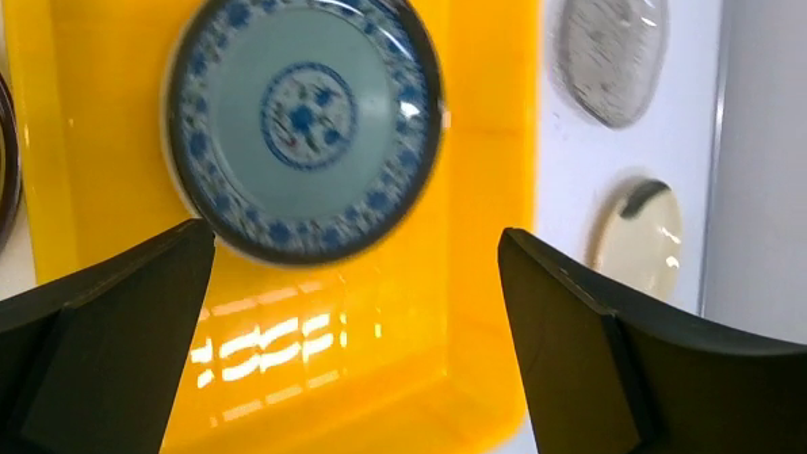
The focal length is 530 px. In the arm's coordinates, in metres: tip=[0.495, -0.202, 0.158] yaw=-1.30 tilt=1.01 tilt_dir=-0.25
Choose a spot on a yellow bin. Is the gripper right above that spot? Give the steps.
Yellow bin: pixel (482, 48)
Going straight down, the gripper lands at: (209, 200)
Gap right in the picture ~ 0.160 m
Gap up in the picture ~ 0.082 m
Picture right, in the arm's axes = (cos(yaw), sin(yaw)) = (cos(-1.30), sin(-1.30)) = (0.267, -0.964)
Picture up, in the arm's axes = (-sin(yaw), cos(yaw)) = (0.964, 0.267)
Move = gap right * picture right + gap up * picture up = 0.160 * (0.267, -0.964) + 0.082 * (0.964, 0.267) = (0.122, -0.132) m
Goal = tip + move = (0.495, -0.202) + (0.122, -0.132) = (0.617, -0.334) m
Distance to move = sqrt(0.122**2 + (-0.132)**2) = 0.180 m
Lined up (within 0.02 m)? 0.180 >= 0.02, so no
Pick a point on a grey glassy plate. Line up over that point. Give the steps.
Grey glassy plate: pixel (614, 29)
Going straight down, the gripper lands at: (209, 200)
Gap right in the picture ~ 0.347 m
Gap up in the picture ~ 0.123 m
Picture right, in the arm's axes = (cos(yaw), sin(yaw)) = (cos(-1.30), sin(-1.30)) = (0.267, -0.964)
Picture up, in the arm's axes = (-sin(yaw), cos(yaw)) = (0.964, 0.267)
Move = gap right * picture right + gap up * picture up = 0.347 * (0.267, -0.964) + 0.123 * (0.964, 0.267) = (0.211, -0.302) m
Goal = tip + move = (0.495, -0.202) + (0.211, -0.302) = (0.706, -0.504) m
Distance to move = sqrt(0.211**2 + (-0.302)**2) = 0.368 m
Lined up before moving (within 0.02 m)? 0.368 >= 0.02, so no
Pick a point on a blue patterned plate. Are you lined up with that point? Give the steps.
Blue patterned plate: pixel (302, 105)
Going straight down, the gripper lands at: (209, 200)
Gap right in the picture ~ 0.050 m
Gap up in the picture ~ 0.044 m
Picture right, in the arm's axes = (cos(yaw), sin(yaw)) = (cos(-1.30), sin(-1.30)) = (0.267, -0.964)
Picture up, in the arm's axes = (-sin(yaw), cos(yaw)) = (0.964, 0.267)
Move = gap right * picture right + gap up * picture up = 0.050 * (0.267, -0.964) + 0.044 * (0.964, 0.267) = (0.056, -0.036) m
Goal = tip + move = (0.495, -0.202) + (0.056, -0.036) = (0.551, -0.238) m
Distance to move = sqrt(0.056**2 + (-0.036)**2) = 0.067 m
Lined up (within 0.02 m)? 0.067 >= 0.02, so no
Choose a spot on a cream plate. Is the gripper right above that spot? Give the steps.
Cream plate: pixel (637, 240)
Going straight down, the gripper lands at: (209, 200)
Gap right in the picture ~ 0.427 m
Gap up in the picture ~ -0.067 m
Picture right, in the arm's axes = (cos(yaw), sin(yaw)) = (cos(-1.30), sin(-1.30)) = (0.267, -0.964)
Picture up, in the arm's axes = (-sin(yaw), cos(yaw)) = (0.964, 0.267)
Move = gap right * picture right + gap up * picture up = 0.427 * (0.267, -0.964) + (-0.067) * (0.964, 0.267) = (0.049, -0.430) m
Goal = tip + move = (0.495, -0.202) + (0.049, -0.430) = (0.544, -0.632) m
Distance to move = sqrt(0.049**2 + (-0.430)**2) = 0.433 m
Lined up (within 0.02 m)? 0.433 >= 0.02, so no
